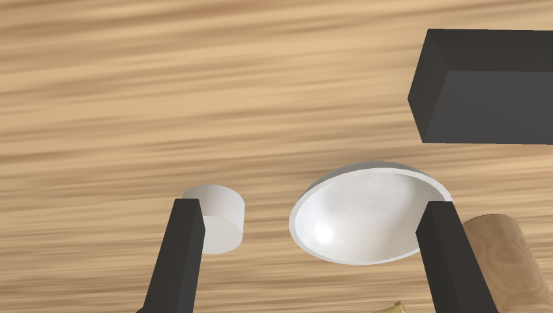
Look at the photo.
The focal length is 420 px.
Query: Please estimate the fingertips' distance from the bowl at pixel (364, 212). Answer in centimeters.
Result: Roughly 9.5 centimeters
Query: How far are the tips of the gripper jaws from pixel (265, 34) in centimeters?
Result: Roughly 6.8 centimeters
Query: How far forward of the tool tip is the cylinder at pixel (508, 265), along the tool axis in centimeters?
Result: Roughly 2.7 centimeters
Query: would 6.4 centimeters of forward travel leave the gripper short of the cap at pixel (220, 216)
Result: No
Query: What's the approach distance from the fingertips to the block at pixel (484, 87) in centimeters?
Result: Roughly 3.3 centimeters
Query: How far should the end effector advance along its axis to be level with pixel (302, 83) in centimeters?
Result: Roughly 5.9 centimeters
